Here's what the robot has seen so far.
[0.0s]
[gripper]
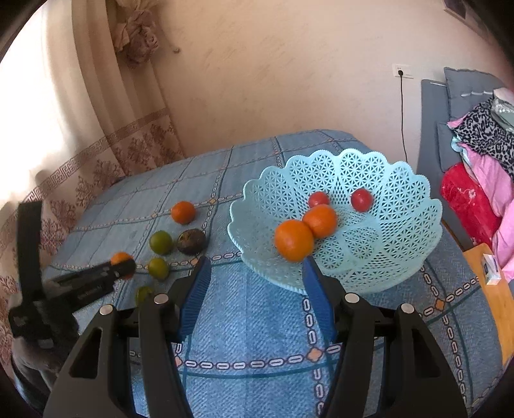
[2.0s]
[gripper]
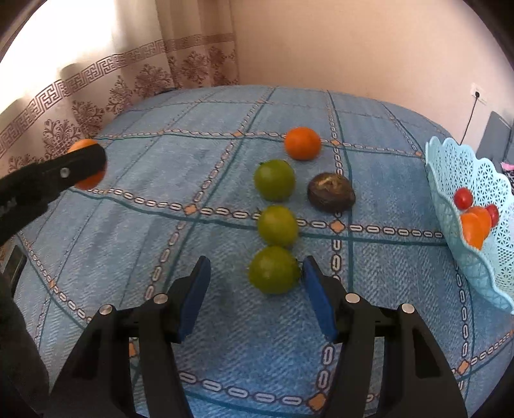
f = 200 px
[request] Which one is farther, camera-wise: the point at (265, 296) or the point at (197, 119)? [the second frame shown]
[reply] The point at (197, 119).
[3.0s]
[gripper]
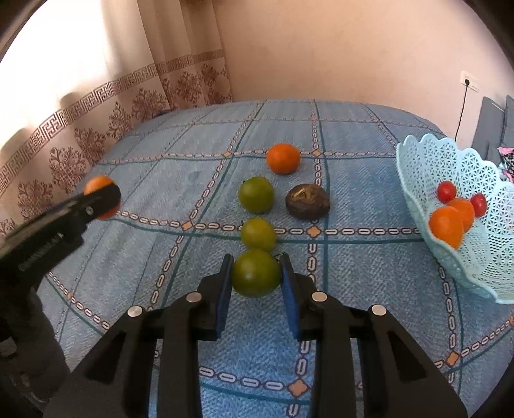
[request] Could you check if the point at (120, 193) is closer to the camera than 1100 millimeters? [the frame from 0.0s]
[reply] Yes.
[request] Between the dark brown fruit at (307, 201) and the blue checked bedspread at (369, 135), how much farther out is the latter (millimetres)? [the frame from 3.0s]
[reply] 96 millimeters.
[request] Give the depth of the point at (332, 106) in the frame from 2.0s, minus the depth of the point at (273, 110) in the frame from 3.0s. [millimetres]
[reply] -77 millimeters.
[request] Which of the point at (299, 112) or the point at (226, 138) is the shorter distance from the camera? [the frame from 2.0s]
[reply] The point at (226, 138).
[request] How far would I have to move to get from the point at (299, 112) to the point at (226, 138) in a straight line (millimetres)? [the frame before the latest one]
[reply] 135 millimeters.
